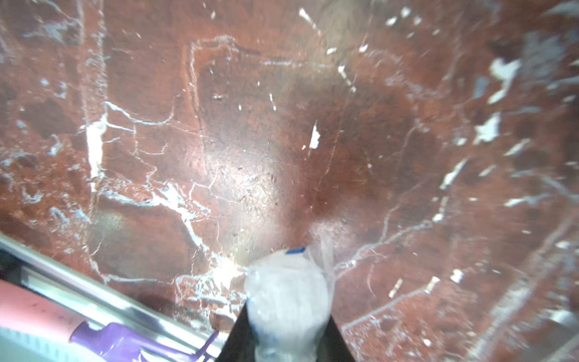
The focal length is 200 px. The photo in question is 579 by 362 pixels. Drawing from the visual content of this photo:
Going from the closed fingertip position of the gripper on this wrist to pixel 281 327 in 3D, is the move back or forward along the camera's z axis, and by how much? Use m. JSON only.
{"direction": "back", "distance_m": 0.025}

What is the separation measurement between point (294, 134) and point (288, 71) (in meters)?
0.030

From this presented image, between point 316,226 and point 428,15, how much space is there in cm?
11.1

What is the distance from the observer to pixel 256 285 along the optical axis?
7.9cm

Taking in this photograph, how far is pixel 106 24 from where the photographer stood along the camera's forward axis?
0.109 metres

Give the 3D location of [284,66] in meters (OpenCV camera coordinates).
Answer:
(0.001, -0.055, 0.103)

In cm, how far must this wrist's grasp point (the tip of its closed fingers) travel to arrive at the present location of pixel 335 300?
6.9

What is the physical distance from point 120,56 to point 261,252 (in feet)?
0.449

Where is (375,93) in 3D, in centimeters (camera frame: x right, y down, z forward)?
(4.6, -4.1, 10.1)

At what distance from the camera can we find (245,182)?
12.6 cm

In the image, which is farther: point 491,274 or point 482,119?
point 491,274

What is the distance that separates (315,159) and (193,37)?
8.7 cm

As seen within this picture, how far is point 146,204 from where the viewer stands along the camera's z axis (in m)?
0.142

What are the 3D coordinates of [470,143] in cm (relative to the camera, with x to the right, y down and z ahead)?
(9.5, -1.8, 10.2)

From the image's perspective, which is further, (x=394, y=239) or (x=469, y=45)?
(x=394, y=239)

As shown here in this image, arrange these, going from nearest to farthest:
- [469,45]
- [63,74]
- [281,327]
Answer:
[281,327], [469,45], [63,74]

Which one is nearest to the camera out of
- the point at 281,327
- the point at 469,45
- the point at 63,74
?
the point at 281,327

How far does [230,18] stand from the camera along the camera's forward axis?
3.94 inches

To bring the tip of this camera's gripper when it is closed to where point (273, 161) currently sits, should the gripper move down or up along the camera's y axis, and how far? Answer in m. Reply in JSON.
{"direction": "up", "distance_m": 0.062}

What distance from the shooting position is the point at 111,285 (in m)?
0.172

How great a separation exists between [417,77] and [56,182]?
23.7 centimetres

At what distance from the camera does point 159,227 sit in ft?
0.479

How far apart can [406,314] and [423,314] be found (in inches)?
0.43

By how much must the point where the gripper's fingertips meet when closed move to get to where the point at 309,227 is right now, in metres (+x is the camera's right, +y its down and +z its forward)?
(0.019, -0.024, 0.035)

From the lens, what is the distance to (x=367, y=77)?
0.326 ft

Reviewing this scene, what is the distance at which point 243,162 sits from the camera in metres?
0.122
